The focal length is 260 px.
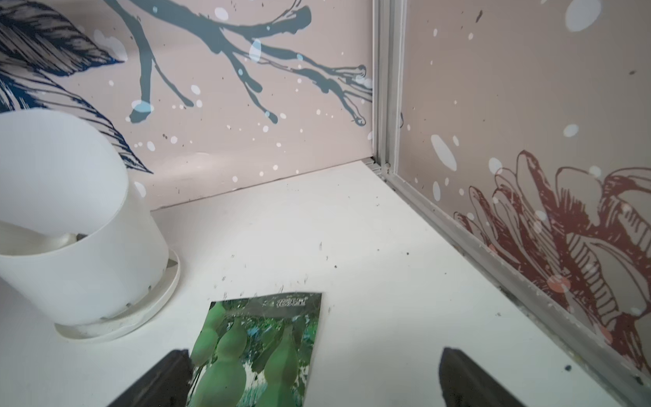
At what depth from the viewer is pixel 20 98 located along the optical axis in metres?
0.368

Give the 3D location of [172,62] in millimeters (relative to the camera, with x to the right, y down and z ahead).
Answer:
(-247, -210, 412)

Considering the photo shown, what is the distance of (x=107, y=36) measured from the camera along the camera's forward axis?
1.221 feet

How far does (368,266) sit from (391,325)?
0.237 feet

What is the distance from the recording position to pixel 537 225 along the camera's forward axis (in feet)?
1.001

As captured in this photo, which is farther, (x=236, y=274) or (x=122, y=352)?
(x=236, y=274)

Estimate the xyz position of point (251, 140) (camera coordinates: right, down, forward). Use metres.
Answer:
(-0.141, -0.110, 0.492)

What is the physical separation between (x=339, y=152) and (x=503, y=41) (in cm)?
30.4

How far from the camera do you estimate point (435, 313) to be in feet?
0.802

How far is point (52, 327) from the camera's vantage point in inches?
9.52

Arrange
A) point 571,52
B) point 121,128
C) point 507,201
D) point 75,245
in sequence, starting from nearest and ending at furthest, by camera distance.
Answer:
point 75,245 → point 571,52 → point 507,201 → point 121,128

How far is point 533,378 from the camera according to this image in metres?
0.197

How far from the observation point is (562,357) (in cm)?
20.9

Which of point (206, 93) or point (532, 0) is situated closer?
point (532, 0)

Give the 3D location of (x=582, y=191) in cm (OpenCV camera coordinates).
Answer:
(23.9, -1.0, 25.9)

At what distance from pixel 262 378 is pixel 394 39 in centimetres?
47.7

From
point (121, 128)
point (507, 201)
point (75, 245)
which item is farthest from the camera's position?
point (121, 128)

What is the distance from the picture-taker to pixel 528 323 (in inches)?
9.15

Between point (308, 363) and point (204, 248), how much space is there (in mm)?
204

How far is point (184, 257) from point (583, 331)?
0.422m

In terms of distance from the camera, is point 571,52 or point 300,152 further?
point 300,152

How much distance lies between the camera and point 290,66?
459mm
